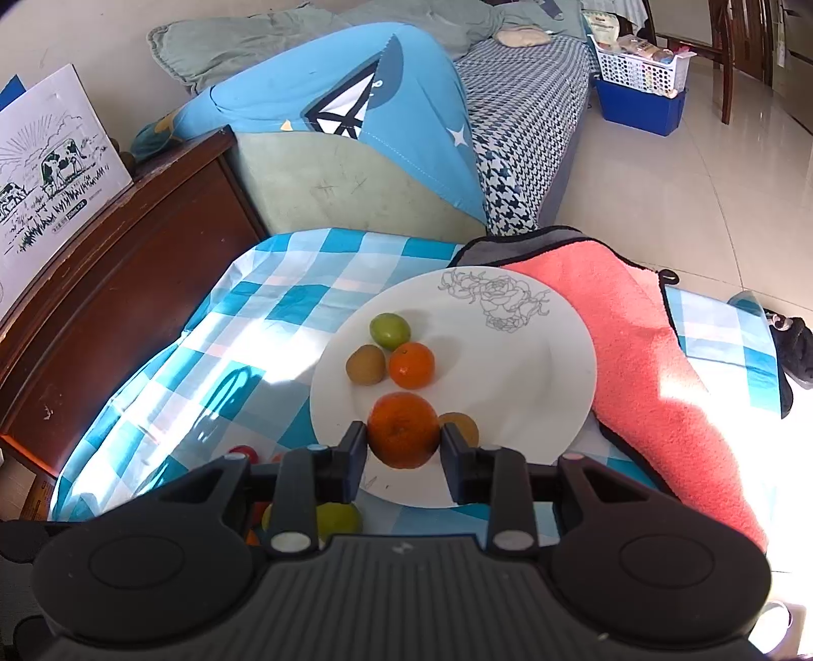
Is the brown fruit @ 365,368 narrow enough for the robot's fingers, which open to 0.5 inches?
1: Yes
2: No
Answer: 2
Which way must the towel @ 653,400 move to be centred horizontally in the photo, right or left?
1: right
2: left
Answer: 2
Is the white plate @ 514,356 at a smaller or larger distance from the camera than the orange @ 402,423? Select closer or farther.
1: closer
2: farther
Answer: 2
When the brown fruit @ 365,368 is the comparison point, does the orange @ 402,423 sit farther from the camera or closer to it?
1: closer
2: farther
Answer: 1
Given that the towel @ 653,400 won't move, must the brown fruit @ 365,368 go left or right to reach it?
1: right
2: left
Answer: 1
Quick one: in the image, is the white plate @ 514,356 right of the towel @ 653,400 or left of it?
1: left
2: right
Answer: 1
Would a person carrying the towel @ 653,400 over to the orange @ 402,423 have to move it toward the right or the left side of the photo?
1: right
2: left
Answer: 2
